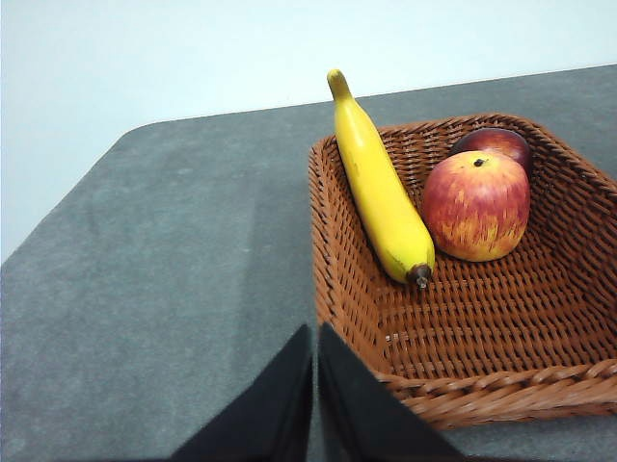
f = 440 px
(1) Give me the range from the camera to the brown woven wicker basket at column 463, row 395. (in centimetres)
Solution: approx. 17.0cm
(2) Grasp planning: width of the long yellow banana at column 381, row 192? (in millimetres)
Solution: approx. 37mm
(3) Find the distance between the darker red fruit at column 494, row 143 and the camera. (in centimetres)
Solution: approx. 32.7cm
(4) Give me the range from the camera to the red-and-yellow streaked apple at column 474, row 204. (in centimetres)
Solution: approx. 27.7cm
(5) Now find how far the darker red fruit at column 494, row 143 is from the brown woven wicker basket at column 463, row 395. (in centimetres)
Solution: approx. 21.7cm
